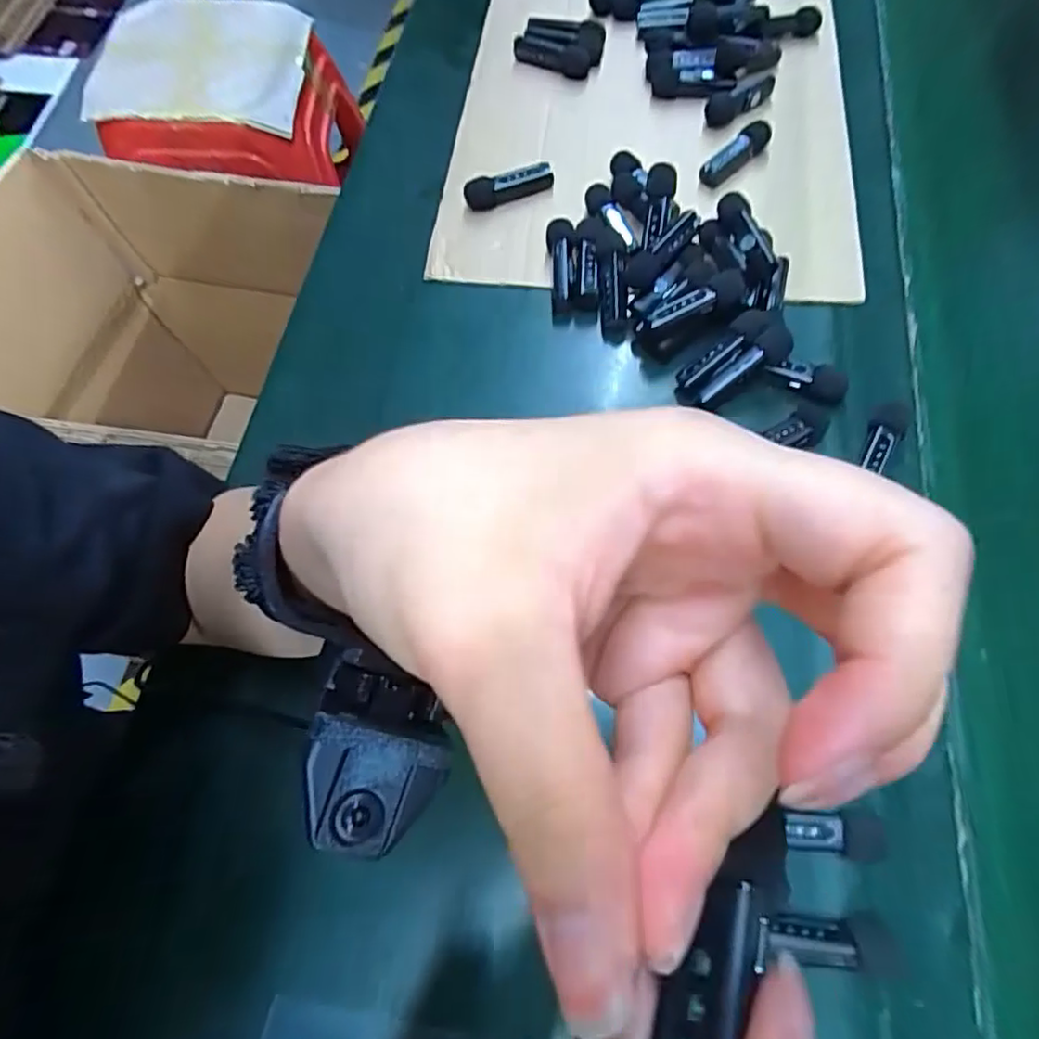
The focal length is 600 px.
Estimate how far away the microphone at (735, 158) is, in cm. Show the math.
Edges: (701, 183), (769, 124)
Physical size parallel to the image plane ≈ 6.5 cm
Size in pixels = √((769 - 701)² + (183 - 124)²) = 90 px
Depth = focal length · physical size / size in pixels = 600 · 6.5 / 90 = 43.3 cm
